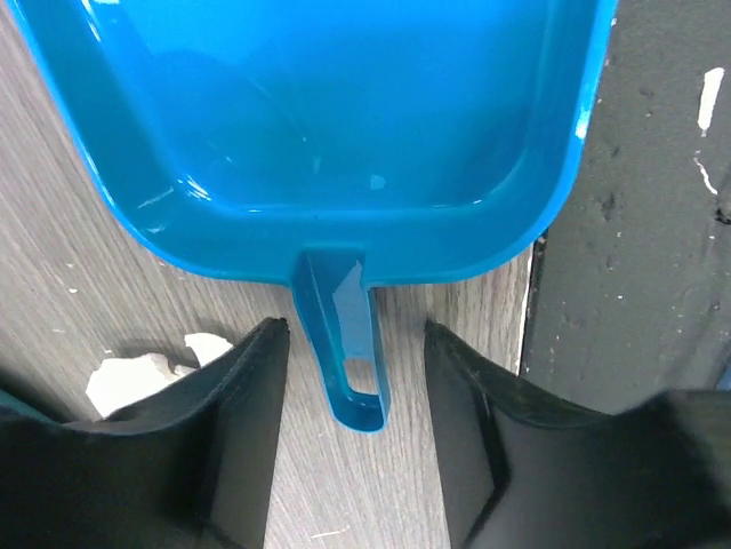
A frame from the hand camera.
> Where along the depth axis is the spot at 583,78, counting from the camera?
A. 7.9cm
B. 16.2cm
A. 7.9cm
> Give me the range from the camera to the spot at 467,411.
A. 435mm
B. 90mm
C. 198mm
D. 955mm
B. 90mm
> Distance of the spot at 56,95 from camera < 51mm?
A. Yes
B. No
B. No
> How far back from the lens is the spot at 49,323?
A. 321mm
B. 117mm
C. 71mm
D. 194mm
D. 194mm
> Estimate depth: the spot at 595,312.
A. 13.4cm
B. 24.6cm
A. 13.4cm
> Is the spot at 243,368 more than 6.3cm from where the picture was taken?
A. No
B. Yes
B. Yes
